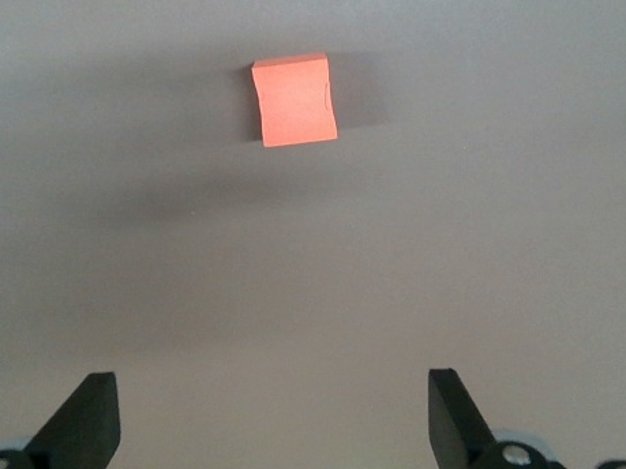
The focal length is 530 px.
1. What's the grasp width for the orange block located at x=292, y=85?
5.6 centimetres
2. distance camera the orange block located at x=292, y=85
41.7 centimetres
